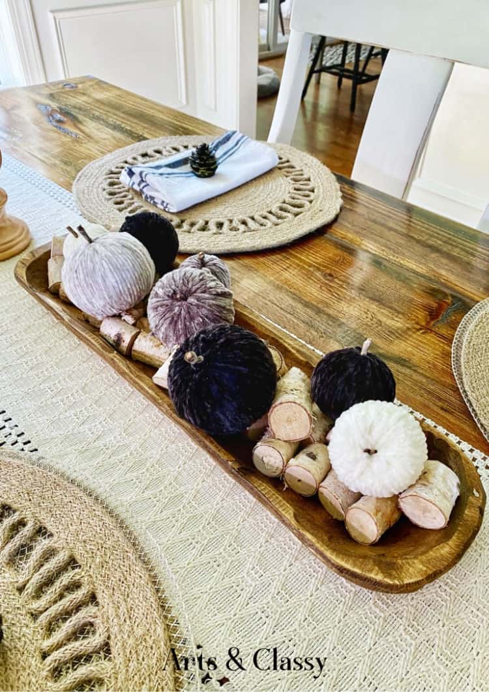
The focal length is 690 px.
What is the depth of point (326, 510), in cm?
57.0
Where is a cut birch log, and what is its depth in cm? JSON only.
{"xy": [292, 407], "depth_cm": 58.1}
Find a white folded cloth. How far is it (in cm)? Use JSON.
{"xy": [195, 190], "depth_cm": 104.2}
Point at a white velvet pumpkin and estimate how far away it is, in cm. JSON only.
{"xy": [377, 449], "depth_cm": 54.0}
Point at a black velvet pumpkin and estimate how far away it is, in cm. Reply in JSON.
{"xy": [222, 380], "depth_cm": 56.3}
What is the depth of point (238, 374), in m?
0.563
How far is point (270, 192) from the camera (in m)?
1.084
